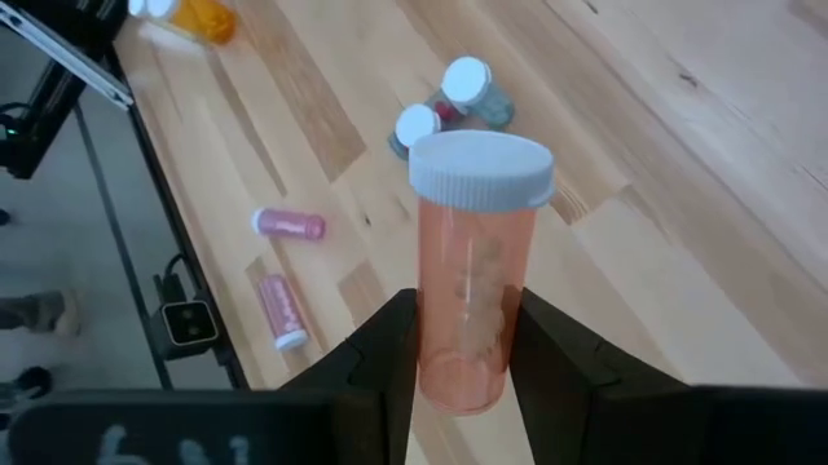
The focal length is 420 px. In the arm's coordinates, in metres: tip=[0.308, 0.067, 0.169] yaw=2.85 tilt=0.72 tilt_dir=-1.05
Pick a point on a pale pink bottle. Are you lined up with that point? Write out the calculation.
Pale pink bottle: at (472, 279)
Going straight down, the gripper lands at: (588, 293)
Gap right in the picture ≈ 0.016 m, ignoring height (the point only appears left of the landing spot because of the viewpoint)
Gap up in the picture ≈ 0.007 m
Picture right, in the arm's axes = (cos(yaw), sin(yaw)) = (cos(2.85), sin(2.85)) = (-0.958, 0.287)
Picture up, in the arm's axes = (-sin(yaw), cos(yaw)) = (-0.287, -0.958)
Move = gap right × picture right + gap up × picture up = 0.016 × (-0.958, 0.287) + 0.007 × (-0.287, -0.958) = (-0.017, -0.002) m
Target = tip + move = (0.308, 0.067) + (-0.017, -0.002) = (0.291, 0.065) m
Length of the move = √((-0.017)² + (-0.002)²) = 0.017 m
Lined up (within 0.02 m)? 0.017 < 0.02, so yes
